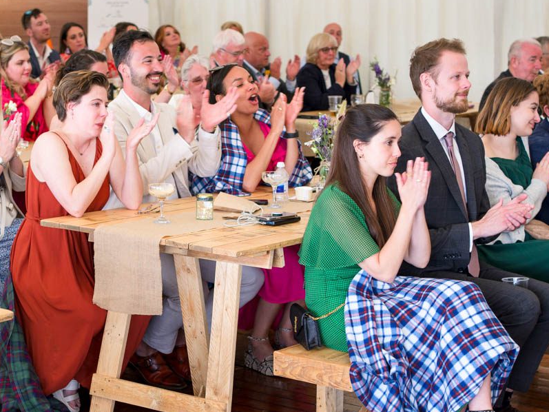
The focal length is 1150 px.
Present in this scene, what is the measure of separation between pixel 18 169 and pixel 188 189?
749mm

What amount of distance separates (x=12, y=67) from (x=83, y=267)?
7.32ft

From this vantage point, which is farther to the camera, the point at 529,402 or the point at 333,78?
the point at 333,78

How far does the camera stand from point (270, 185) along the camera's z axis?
17.3 ft

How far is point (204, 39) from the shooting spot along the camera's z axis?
12.9 meters

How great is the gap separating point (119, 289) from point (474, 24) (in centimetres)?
760

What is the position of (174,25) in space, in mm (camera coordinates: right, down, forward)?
(-1133, -2042, 13044)

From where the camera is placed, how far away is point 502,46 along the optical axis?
1085 cm

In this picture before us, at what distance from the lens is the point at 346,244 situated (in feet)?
11.9

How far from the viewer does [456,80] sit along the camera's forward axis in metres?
4.09

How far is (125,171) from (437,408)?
5.11 ft

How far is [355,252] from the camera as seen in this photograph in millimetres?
3634

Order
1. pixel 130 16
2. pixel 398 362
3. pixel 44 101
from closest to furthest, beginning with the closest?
pixel 398 362 → pixel 44 101 → pixel 130 16

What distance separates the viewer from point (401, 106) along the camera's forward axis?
10.5 meters

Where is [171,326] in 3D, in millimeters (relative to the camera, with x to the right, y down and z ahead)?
(-420, 492, 4650)

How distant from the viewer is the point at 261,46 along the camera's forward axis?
9848mm

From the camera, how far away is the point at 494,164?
4614 millimetres

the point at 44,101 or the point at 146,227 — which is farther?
the point at 44,101

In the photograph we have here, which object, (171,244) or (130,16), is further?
(130,16)

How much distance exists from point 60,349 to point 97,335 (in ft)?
0.83

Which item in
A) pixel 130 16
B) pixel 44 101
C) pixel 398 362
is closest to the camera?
pixel 398 362

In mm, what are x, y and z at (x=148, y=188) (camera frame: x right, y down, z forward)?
(-512, -71, 4653)

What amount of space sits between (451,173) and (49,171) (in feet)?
4.85
